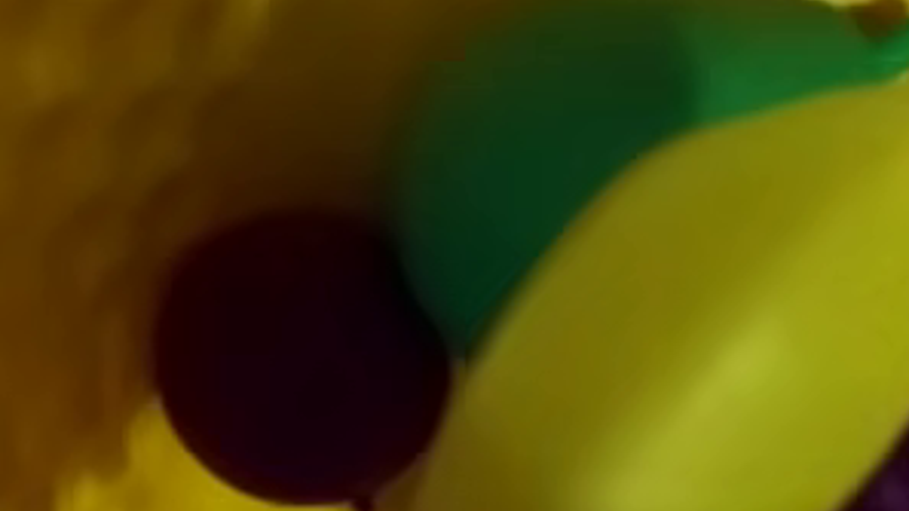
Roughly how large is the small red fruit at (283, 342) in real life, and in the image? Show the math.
Real size ≈ 5.0 cm
Edge pixels: (221, 227), (370, 501)
Apparent size = √((370 - 221)² + (501 - 227)²) = 312 px
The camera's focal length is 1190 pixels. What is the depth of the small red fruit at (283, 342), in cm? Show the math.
Depth = focal length × real size / apparent size = 1190 × 5.0 / 312 = 19.1 cm
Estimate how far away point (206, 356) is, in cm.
18.1
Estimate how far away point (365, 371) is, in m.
0.179
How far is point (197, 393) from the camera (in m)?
0.182
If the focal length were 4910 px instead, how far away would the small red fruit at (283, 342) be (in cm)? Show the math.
Depth = focal length × real size / apparent size = 4910 × 5.0 / 312 = 78.7 cm
